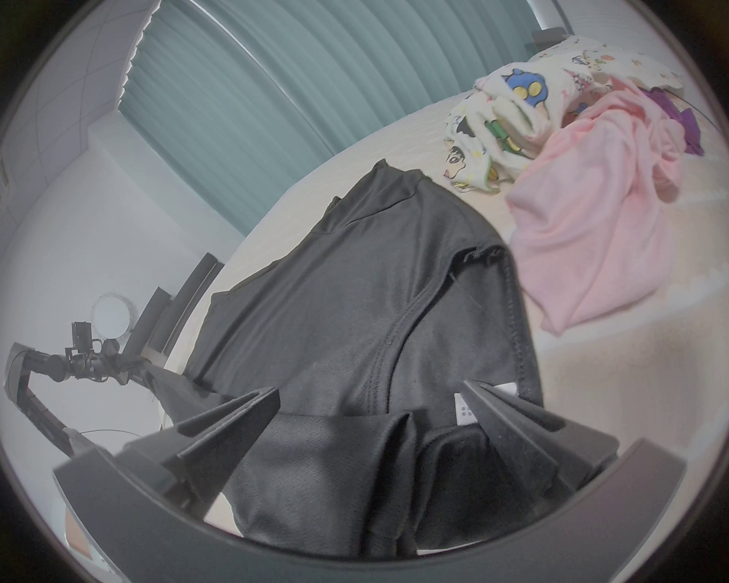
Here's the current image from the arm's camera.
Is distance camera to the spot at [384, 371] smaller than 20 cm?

yes

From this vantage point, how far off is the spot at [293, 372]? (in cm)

It's about 14.5 cm away.

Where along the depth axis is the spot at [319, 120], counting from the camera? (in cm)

About 113.2 cm.

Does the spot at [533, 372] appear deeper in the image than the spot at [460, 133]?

no

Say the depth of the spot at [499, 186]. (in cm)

Depth: 14.1 cm.

